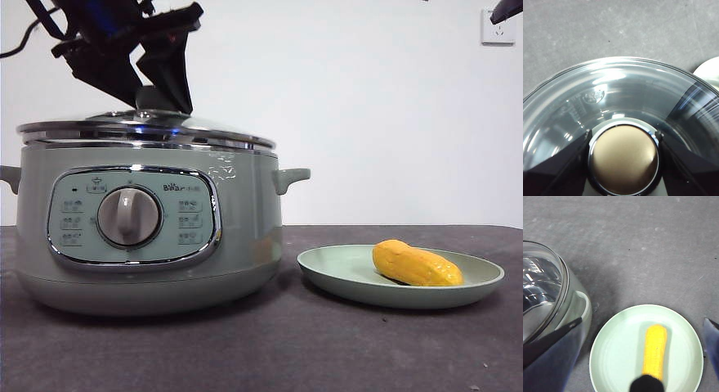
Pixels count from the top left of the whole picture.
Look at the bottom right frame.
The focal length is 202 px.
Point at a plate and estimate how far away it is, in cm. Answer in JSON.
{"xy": [617, 356], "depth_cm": 38.3}
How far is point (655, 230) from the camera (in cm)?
59.0
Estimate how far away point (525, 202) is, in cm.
77.3
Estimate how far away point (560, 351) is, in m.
0.099
